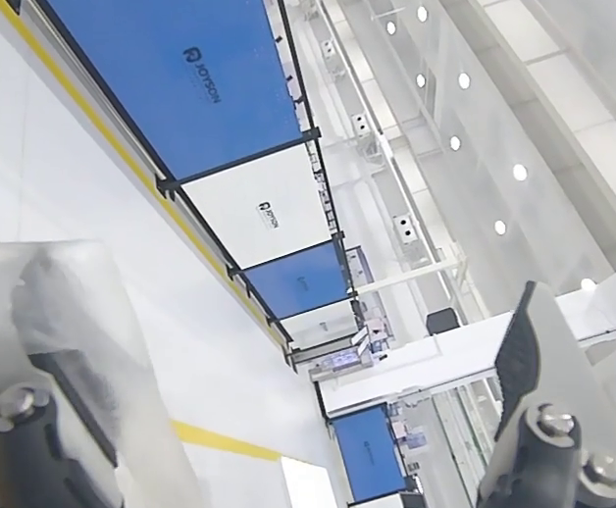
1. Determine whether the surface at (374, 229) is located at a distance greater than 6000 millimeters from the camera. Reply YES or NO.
YES
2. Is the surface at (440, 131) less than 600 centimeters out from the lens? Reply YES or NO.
NO
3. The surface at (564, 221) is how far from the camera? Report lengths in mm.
7679 millimeters from the camera.
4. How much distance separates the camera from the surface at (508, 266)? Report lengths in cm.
About 799.2 centimeters.
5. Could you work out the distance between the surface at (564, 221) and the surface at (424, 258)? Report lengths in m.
roughly 2.298 meters
